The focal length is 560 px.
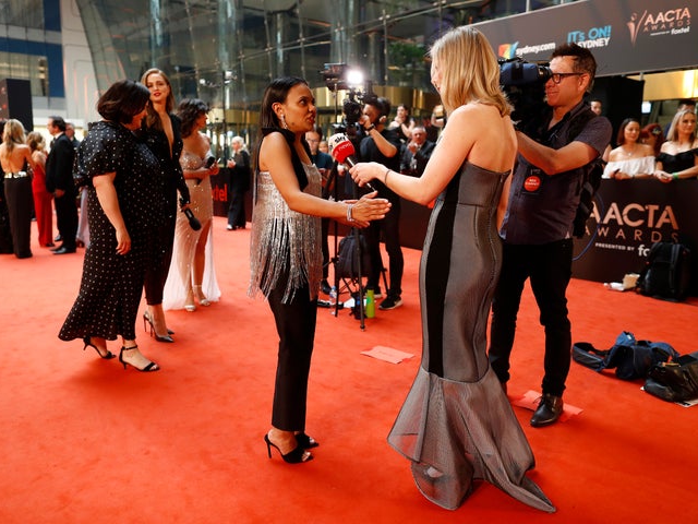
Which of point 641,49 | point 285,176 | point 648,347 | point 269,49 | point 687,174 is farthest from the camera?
point 269,49

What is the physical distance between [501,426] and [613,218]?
4375mm

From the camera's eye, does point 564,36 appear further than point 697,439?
Yes

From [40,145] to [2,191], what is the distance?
2.98 ft

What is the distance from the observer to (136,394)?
3110 millimetres

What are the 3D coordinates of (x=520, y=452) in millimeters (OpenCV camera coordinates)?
(660, 731, 2150)

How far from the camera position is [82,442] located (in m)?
2.57

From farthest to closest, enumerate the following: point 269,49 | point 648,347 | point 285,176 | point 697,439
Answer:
1. point 269,49
2. point 648,347
3. point 697,439
4. point 285,176

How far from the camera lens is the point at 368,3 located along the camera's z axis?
42.7 ft

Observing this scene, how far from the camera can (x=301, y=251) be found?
2249 mm

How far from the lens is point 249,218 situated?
35.4 ft

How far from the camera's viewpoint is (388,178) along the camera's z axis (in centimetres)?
201

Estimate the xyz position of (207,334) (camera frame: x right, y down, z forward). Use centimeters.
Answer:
(-105, 54, 418)

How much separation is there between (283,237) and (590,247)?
15.4ft

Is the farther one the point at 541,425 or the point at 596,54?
the point at 596,54

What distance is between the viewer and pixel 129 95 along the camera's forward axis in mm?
3098

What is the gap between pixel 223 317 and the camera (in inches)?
183

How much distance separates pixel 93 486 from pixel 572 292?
15.2ft

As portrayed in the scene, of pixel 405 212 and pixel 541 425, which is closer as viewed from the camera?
pixel 541 425

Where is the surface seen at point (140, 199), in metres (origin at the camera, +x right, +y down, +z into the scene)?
(-1.22, -0.37, 3.27)

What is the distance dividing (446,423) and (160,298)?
2574 mm

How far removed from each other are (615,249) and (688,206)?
786 mm

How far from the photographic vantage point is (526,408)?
9.68 ft
